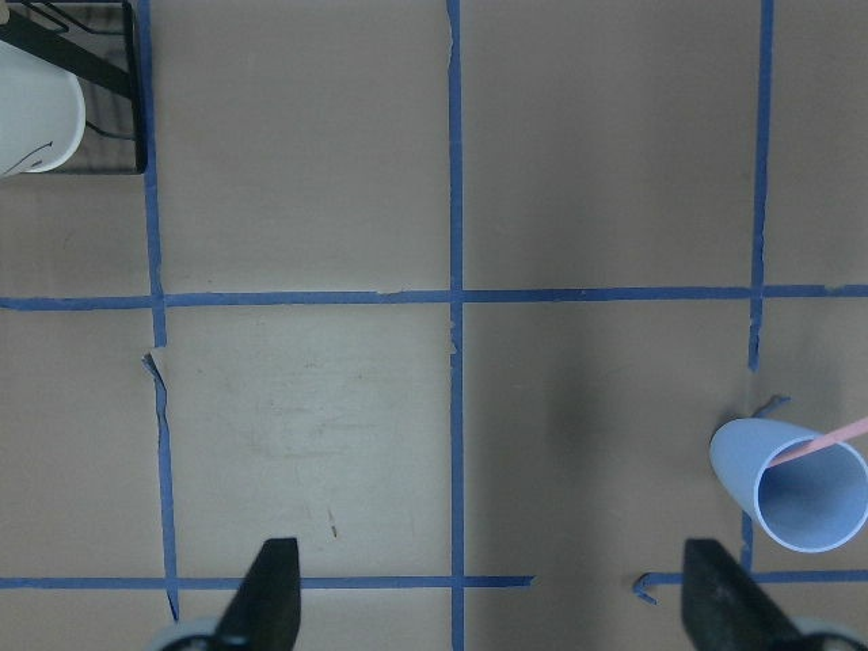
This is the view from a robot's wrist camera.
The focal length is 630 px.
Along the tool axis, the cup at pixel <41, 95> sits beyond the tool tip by 24.5 cm.
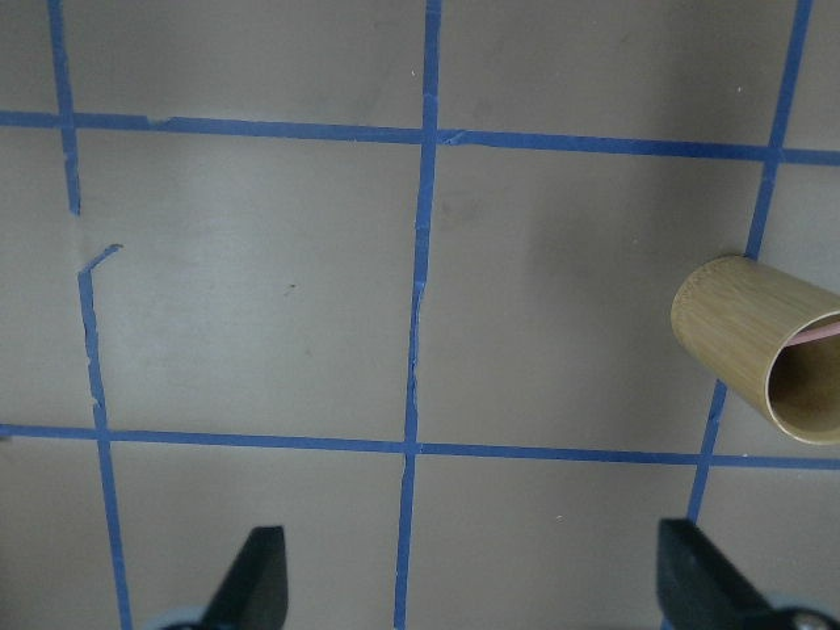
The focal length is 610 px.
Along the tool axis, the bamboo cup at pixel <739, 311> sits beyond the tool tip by 21.5 cm.
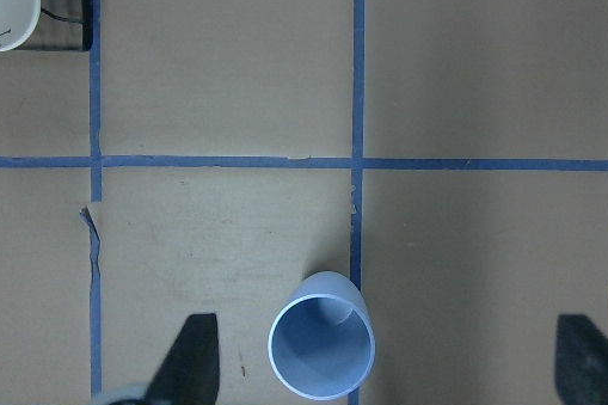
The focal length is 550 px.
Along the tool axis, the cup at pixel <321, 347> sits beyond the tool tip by 29.8 cm.
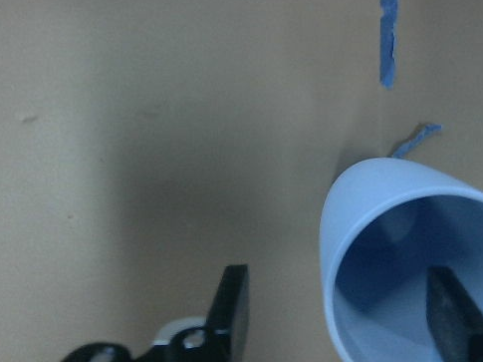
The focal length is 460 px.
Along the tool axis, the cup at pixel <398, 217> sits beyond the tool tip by 9.9 cm.
